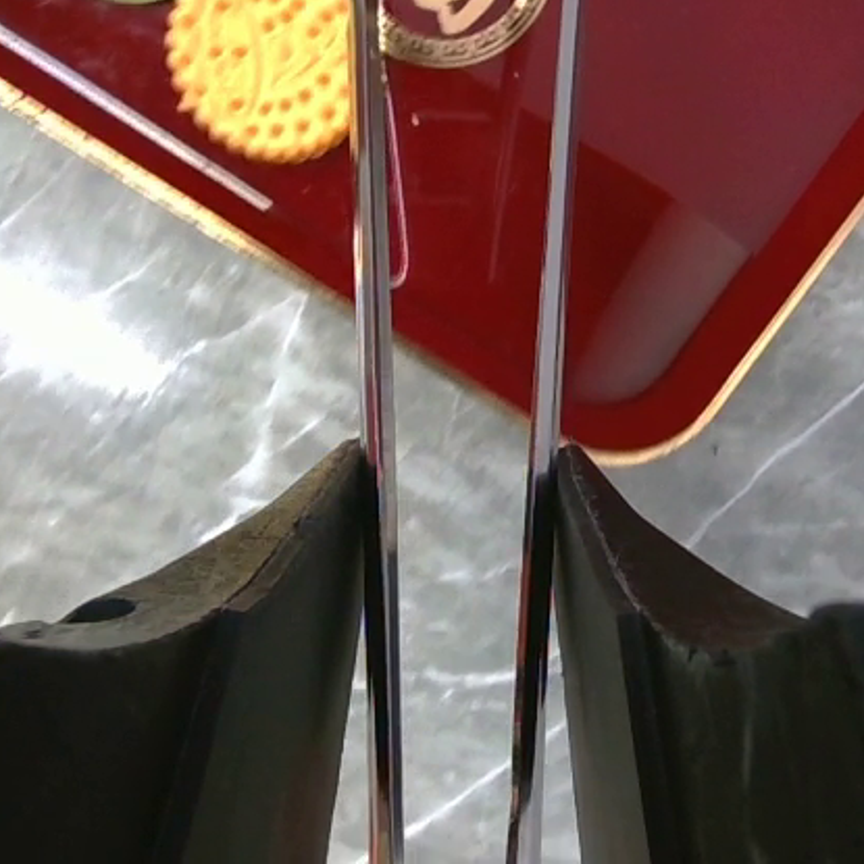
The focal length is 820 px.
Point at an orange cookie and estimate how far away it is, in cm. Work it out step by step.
Position in the image: (257, 26)
Opposite edges: (169, 52), (348, 52)
Size in the image = 348 − 169 = 179 px
Real size ≈ 4.1 cm
Distance = focal length × real size / size in the image = 820 × 4.1 / 179 = 18.8 cm
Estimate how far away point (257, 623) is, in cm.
7.6
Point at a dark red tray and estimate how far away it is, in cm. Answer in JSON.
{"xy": [785, 21], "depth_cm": 20.5}
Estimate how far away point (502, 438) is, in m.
0.228
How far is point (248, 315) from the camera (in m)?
0.216
